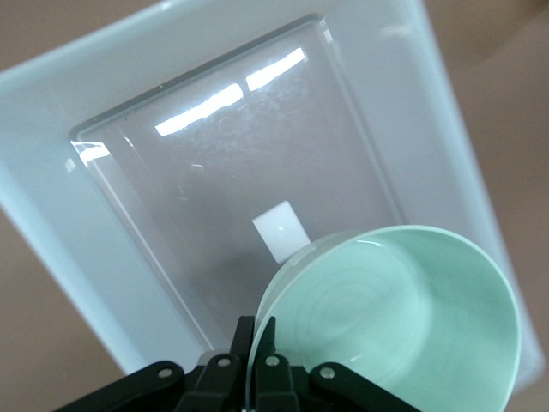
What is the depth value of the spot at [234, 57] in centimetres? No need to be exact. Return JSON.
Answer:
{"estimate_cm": 26}
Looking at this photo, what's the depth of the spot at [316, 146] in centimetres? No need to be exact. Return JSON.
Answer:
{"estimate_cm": 29}
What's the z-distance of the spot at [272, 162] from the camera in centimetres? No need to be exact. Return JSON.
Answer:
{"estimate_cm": 28}
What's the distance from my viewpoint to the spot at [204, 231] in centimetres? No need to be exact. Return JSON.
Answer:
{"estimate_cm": 28}
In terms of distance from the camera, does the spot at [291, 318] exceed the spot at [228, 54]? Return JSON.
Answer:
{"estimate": false}
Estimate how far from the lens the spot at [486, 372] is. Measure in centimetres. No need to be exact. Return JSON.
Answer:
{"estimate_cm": 16}
